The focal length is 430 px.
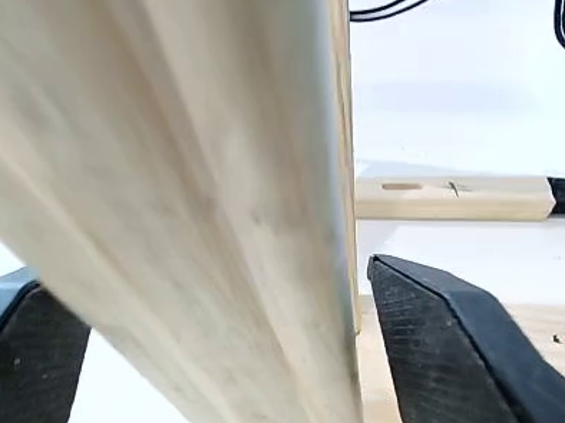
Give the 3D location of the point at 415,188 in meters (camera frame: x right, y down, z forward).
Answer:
(0.101, -0.017, 0.345)

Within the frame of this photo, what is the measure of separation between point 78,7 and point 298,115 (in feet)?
0.07

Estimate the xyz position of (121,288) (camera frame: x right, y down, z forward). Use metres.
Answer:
(-0.020, 0.010, 0.053)

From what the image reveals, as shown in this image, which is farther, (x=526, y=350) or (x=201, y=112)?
(x=526, y=350)

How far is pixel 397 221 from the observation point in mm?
342

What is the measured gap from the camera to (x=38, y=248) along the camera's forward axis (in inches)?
1.91

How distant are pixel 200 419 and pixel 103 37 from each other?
0.254 ft

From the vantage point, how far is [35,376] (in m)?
0.07

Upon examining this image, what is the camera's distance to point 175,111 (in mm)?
42

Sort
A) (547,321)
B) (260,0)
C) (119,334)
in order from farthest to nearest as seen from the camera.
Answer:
(547,321)
(119,334)
(260,0)

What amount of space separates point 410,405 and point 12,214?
0.251 ft

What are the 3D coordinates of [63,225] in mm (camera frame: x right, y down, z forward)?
(-24, 2, 46)

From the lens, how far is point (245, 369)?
71 millimetres

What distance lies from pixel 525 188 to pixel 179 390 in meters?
0.33

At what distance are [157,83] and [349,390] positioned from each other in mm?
66

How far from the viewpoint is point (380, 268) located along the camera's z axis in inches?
3.87

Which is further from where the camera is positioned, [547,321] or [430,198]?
[430,198]

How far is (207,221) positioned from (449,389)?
0.05 meters

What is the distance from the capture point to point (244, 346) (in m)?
0.07

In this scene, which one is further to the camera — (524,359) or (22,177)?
(524,359)

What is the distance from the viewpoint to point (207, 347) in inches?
2.56

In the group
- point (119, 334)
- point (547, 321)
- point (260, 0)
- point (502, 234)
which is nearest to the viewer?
point (260, 0)

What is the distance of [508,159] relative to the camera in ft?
1.33
